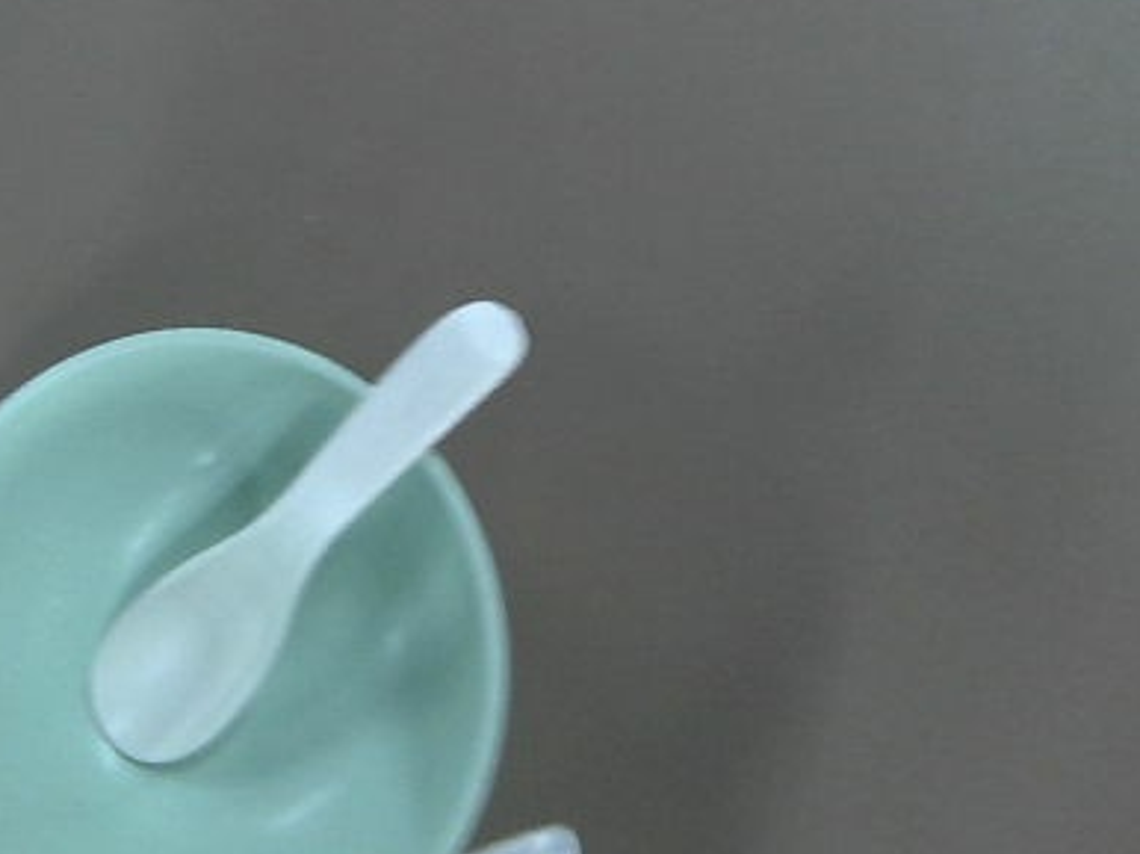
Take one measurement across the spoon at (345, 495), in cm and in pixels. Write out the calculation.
True span ≈ 13.3 cm
Opposite edges: (106, 735), (517, 324)
Span in the image = √((517 − 106)² + (735 − 324)²) = 581 px
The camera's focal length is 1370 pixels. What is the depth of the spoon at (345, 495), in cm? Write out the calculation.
Distance = focal length × true span ÷ span in the image = 1370 × 13.3 ÷ 581 = 31.4 cm
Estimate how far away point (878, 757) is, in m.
0.291
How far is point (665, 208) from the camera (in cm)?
32.9
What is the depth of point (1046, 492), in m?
0.298
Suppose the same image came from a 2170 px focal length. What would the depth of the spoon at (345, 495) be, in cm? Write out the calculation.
Distance = focal length × true span ÷ span in the image = 2170 × 13.3 ÷ 581 = 49.7 cm
